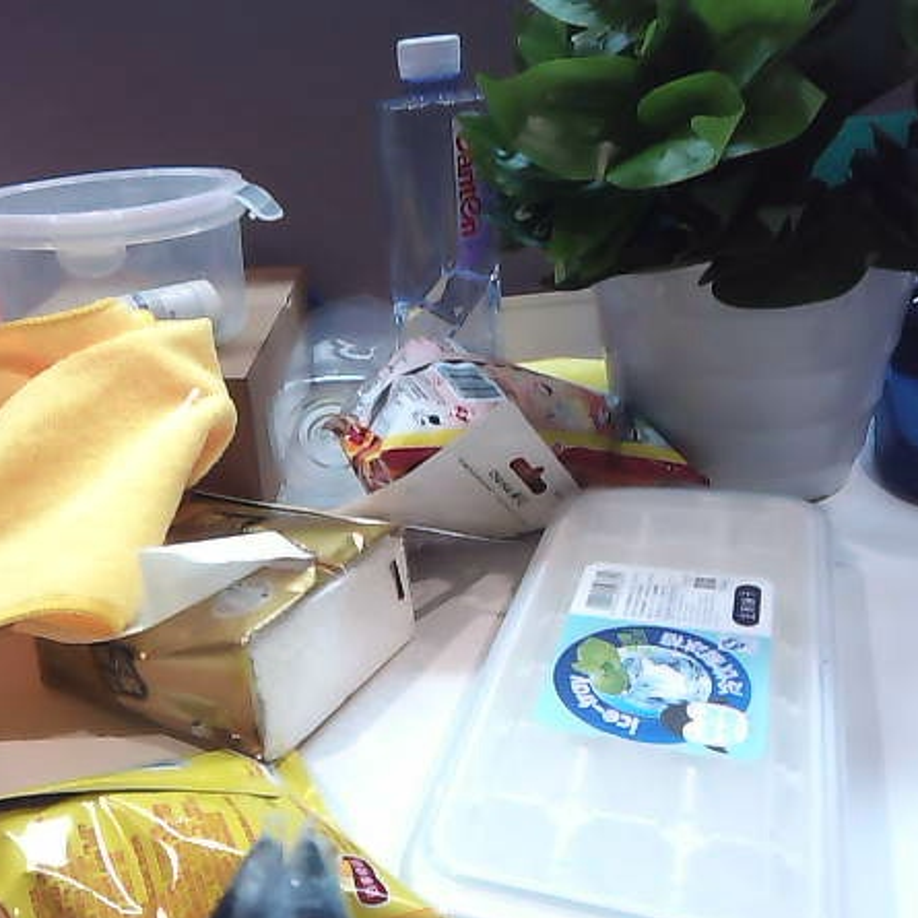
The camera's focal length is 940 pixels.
how to center the jaws on the yellow snack bag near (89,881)? left or right, up or down, how much
Translate 2.5 inches to the left and 5.0 inches down.

Tell me whether the yellow cloth near (11,489) is left or right of the end effector.
Looks like left.

Tell me the distance from the viewpoint to the yellow snack bag.
Maybe 9.4 inches.

What's the distance from the claw tips to the ice tray near (615,834)?
7.6 inches in a straight line.

